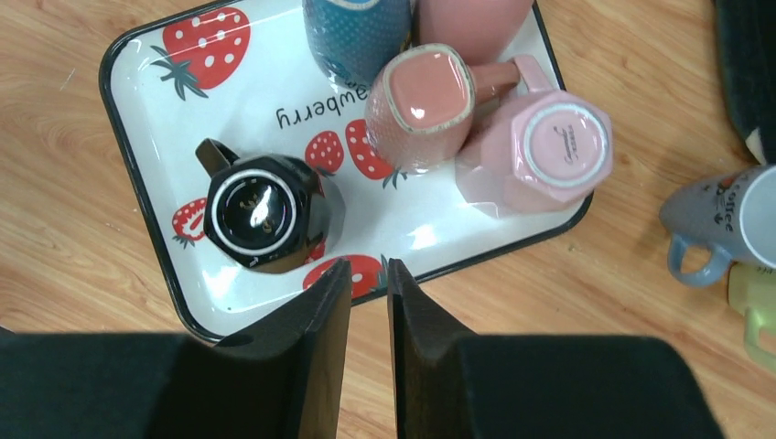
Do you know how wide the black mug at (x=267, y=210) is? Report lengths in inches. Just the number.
2.9
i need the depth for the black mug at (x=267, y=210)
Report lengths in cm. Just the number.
21.8
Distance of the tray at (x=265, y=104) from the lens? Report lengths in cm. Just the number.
32.7
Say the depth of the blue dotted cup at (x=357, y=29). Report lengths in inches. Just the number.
9.5
